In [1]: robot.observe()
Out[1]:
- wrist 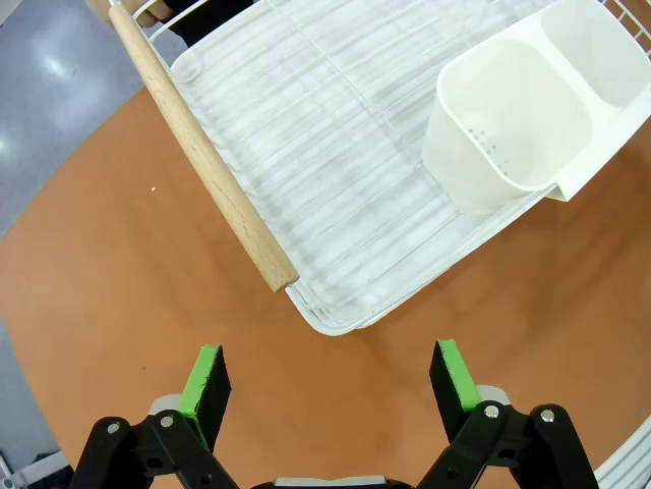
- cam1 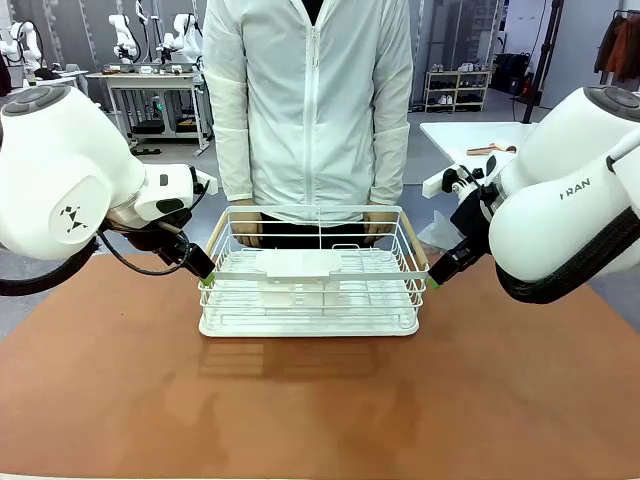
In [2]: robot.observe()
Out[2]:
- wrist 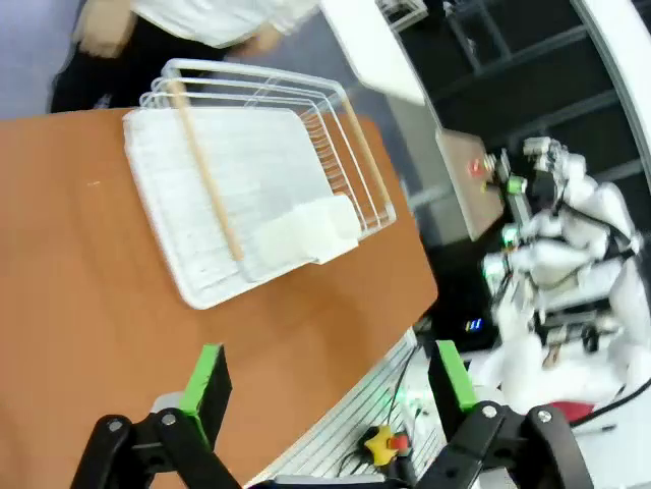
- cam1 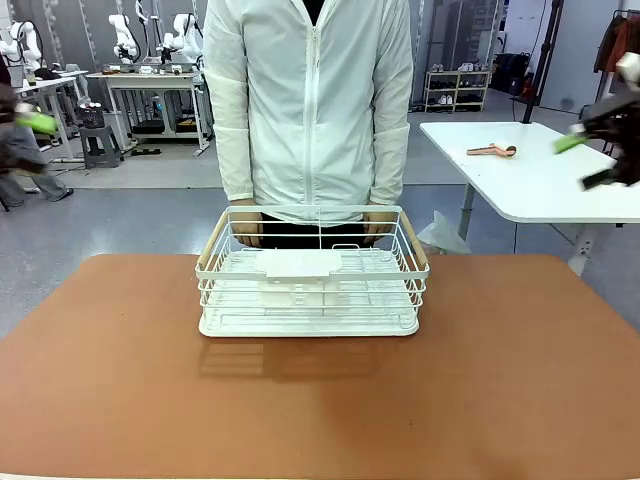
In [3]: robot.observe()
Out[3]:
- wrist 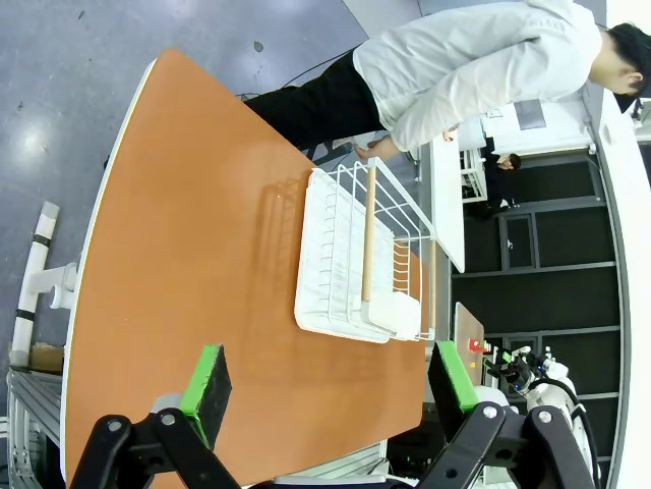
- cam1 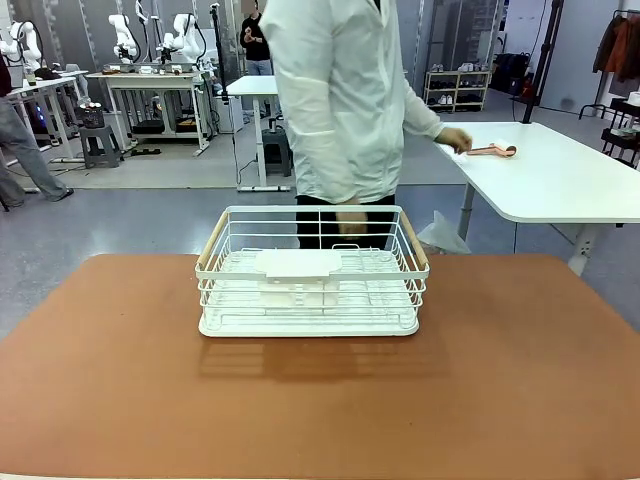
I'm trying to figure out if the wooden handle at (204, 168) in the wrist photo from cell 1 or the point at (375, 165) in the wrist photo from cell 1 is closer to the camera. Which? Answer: The wooden handle at (204, 168) in the wrist photo from cell 1.
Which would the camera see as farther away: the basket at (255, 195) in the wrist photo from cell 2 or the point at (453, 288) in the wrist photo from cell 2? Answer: The point at (453, 288) in the wrist photo from cell 2.
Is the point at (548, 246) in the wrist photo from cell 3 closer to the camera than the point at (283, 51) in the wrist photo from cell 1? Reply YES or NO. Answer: NO.
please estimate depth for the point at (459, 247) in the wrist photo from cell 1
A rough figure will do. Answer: 11 inches.
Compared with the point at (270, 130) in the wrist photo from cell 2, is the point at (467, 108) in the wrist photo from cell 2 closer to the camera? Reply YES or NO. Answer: NO.
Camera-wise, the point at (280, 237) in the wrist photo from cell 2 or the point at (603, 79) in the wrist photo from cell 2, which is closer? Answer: The point at (280, 237) in the wrist photo from cell 2.
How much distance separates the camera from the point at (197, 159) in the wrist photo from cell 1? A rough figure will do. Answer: 7 inches.
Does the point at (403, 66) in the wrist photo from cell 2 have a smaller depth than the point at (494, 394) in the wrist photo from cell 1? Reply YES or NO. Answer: NO.
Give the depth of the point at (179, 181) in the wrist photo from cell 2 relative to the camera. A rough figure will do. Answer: 21 inches.
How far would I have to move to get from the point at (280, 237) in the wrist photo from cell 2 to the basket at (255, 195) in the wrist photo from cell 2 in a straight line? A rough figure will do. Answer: 7 inches.
